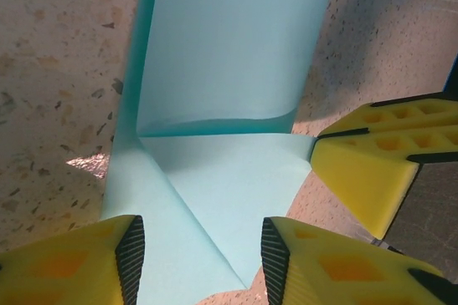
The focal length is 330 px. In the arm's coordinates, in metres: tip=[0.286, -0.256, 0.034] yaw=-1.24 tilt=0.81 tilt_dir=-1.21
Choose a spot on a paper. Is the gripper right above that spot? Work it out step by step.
Paper: at (208, 161)
Spot straight below the gripper: (151, 192)
Gap right in the picture ≈ 0.027 m
Gap up in the picture ≈ 0.000 m
Picture right, in the arm's axes = (cos(yaw), sin(yaw)) = (cos(-1.24), sin(-1.24)) = (0.325, -0.946)
Picture up, in the arm's axes = (-sin(yaw), cos(yaw)) = (0.946, 0.325)
Move = gap right × picture right + gap up × picture up = 0.027 × (0.325, -0.946) + 0.000 × (0.946, 0.325) = (0.009, -0.026) m
New position = tip + move = (0.286, -0.256) + (0.009, -0.026) = (0.295, -0.282) m
Distance to move = √(0.009² + (-0.026)²) = 0.028 m
Lined up (within 0.02 m)? 0.028 ≥ 0.02, so no
